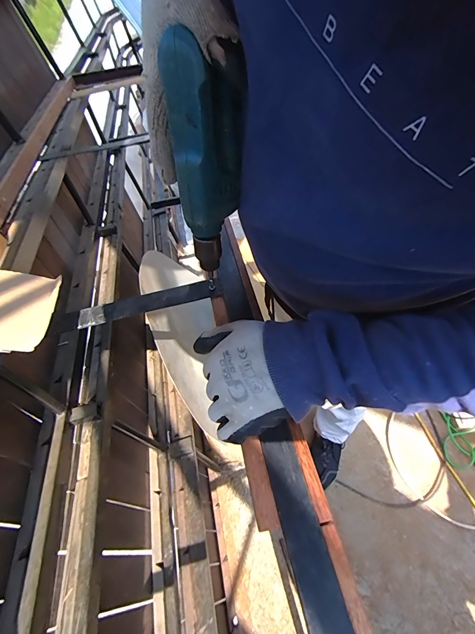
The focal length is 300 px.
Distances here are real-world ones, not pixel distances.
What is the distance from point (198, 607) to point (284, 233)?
779mm

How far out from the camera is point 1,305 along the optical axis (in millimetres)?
334

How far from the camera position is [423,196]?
157 millimetres

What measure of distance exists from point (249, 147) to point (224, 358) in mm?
188

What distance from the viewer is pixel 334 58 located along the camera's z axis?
14.3 centimetres

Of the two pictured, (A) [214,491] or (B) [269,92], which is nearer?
(B) [269,92]

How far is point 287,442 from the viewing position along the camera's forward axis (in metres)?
0.270

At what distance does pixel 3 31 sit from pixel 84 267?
0.775 metres

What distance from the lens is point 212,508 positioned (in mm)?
975

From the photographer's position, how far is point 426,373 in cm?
24.1

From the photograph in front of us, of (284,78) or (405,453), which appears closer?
(284,78)

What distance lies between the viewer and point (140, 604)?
0.595 metres

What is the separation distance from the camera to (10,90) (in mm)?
878

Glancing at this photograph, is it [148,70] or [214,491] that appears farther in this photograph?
[214,491]

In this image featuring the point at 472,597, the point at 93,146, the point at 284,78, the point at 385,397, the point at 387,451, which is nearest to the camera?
the point at 284,78

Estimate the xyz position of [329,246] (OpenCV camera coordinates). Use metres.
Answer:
(0.073, -0.056, 0.242)

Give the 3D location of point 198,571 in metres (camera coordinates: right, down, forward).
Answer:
(-0.086, 0.560, 0.670)

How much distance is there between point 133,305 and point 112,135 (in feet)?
4.724

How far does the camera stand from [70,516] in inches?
19.03

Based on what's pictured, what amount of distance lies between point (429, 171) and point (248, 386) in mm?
198

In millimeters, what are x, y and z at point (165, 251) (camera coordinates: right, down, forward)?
(-331, -302, 1407)

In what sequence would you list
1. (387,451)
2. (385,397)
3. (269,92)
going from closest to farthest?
(269,92) → (385,397) → (387,451)

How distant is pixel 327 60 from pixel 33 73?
1316mm
